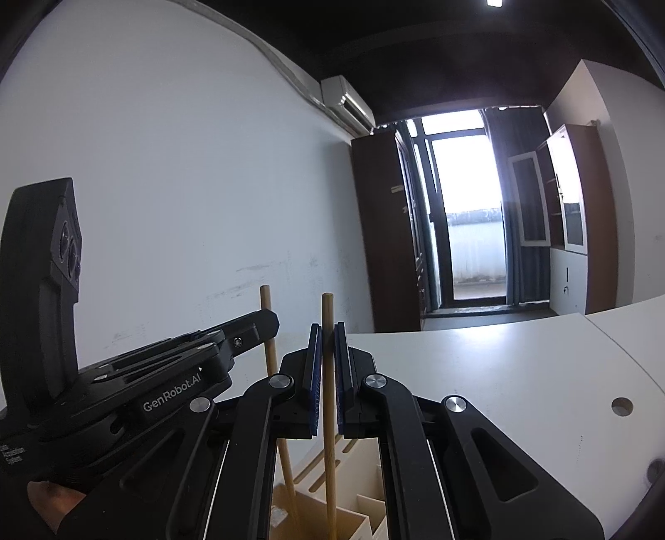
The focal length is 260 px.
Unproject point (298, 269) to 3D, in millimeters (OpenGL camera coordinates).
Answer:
(-178, 10, -1300)

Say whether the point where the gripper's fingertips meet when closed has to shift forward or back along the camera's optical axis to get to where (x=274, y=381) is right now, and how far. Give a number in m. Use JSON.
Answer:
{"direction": "back", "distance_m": 0.048}

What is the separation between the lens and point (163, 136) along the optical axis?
62.3 cm

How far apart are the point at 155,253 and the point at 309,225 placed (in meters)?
0.932

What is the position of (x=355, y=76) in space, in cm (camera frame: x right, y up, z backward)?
(22.4, 194.3, -198.7)

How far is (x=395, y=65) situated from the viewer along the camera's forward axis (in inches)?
71.42

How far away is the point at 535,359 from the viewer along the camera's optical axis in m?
0.423

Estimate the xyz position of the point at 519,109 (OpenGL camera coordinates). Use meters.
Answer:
(2.164, 1.880, -1.905)

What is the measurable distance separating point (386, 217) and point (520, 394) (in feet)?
6.148

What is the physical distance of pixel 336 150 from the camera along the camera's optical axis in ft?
6.139

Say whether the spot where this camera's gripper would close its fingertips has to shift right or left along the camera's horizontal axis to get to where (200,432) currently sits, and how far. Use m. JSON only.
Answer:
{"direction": "left", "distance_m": 0.036}

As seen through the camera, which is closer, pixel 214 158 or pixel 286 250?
pixel 214 158

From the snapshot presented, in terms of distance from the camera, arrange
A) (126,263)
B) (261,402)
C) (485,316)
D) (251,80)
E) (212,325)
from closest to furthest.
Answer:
(261,402) → (126,263) → (212,325) → (251,80) → (485,316)

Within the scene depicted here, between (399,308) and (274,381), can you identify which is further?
(399,308)

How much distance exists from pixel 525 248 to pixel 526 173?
32.96 inches

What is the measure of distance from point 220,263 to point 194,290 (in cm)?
14.7

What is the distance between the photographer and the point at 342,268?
1.787 m

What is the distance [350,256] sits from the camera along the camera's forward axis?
6.378ft

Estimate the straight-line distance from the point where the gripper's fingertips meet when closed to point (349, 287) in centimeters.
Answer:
175.7

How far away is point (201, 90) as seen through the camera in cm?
73.9

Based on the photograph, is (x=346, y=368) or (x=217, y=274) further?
(x=217, y=274)

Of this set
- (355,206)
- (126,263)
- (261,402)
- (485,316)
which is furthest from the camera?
(485,316)

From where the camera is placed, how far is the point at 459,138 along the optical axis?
99.67 inches

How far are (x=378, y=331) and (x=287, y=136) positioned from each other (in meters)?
1.802

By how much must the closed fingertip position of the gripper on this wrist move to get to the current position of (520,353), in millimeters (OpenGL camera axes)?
(448, -160, -336)

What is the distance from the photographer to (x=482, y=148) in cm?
240.6

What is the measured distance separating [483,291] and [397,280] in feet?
4.872
